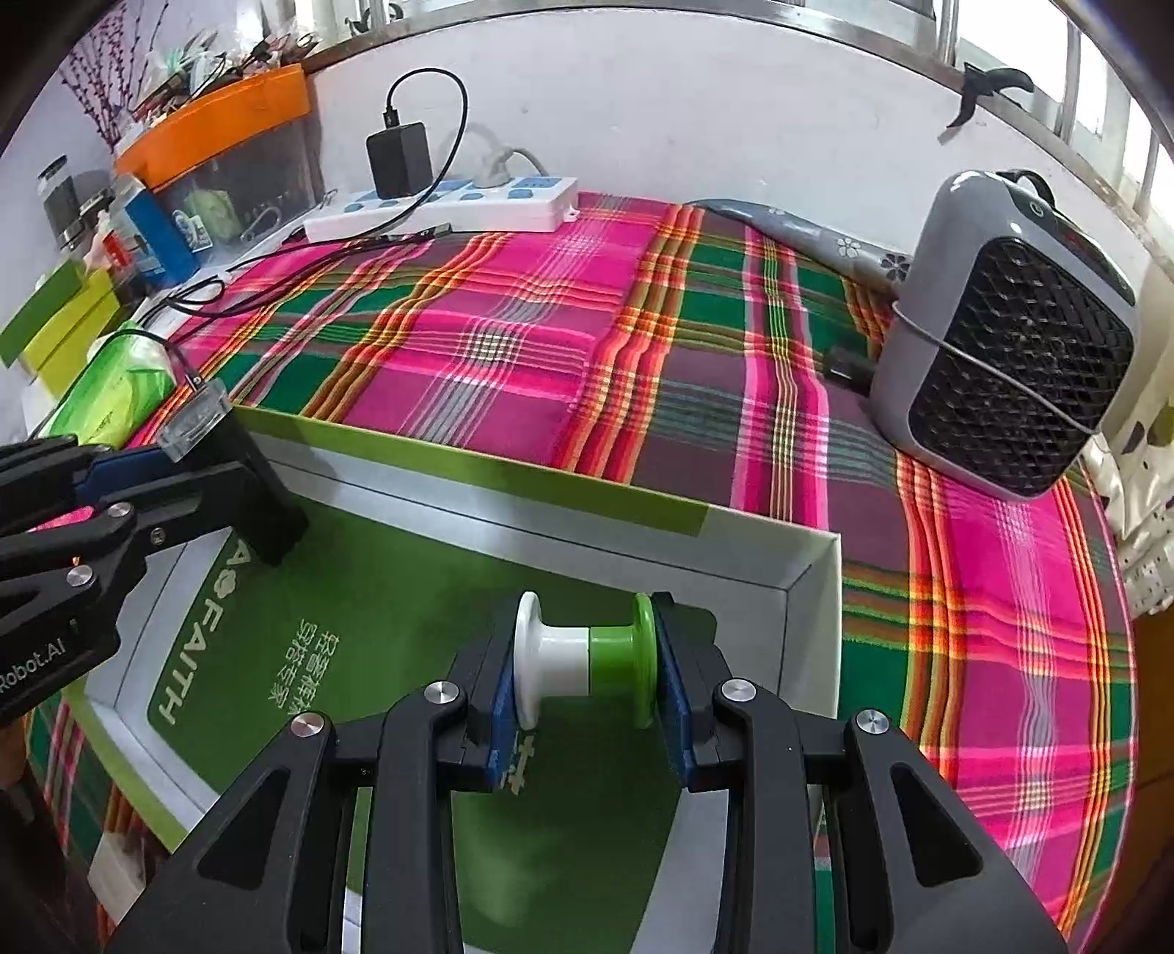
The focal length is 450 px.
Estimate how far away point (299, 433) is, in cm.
13.9
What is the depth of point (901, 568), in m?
0.135
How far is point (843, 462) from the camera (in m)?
0.162
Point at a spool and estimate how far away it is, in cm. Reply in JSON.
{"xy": [556, 660], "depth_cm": 9.4}
